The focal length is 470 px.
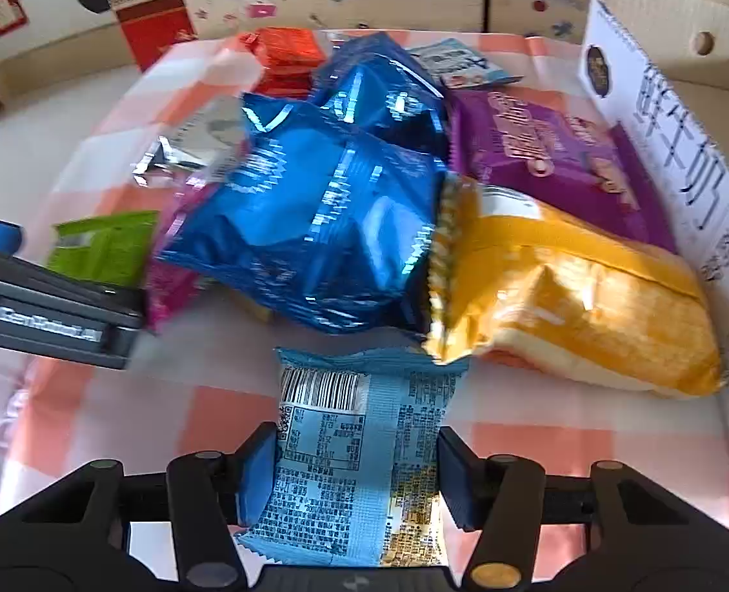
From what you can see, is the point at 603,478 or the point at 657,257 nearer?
the point at 603,478

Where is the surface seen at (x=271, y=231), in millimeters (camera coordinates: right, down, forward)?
(-27, -19, 137)

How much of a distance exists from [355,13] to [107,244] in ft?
0.929

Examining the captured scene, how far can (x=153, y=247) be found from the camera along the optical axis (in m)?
0.214

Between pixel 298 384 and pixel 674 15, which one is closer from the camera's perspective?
pixel 298 384

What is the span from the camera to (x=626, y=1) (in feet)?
0.739

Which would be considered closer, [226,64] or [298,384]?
[298,384]

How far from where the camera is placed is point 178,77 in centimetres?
33.8

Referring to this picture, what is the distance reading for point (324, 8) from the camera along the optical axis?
0.357 metres

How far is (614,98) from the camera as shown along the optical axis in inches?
9.15

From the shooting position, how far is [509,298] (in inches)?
5.15

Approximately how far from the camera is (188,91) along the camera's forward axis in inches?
12.26

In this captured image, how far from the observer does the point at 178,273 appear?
186 millimetres

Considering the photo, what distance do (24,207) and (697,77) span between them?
984 mm

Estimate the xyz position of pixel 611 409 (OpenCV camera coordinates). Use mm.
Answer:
(94, 42, 162)

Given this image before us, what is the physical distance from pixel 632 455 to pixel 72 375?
241mm

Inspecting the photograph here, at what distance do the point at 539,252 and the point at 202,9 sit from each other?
0.398 meters

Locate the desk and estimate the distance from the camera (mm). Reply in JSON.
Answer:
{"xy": [215, 400], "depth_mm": 181}
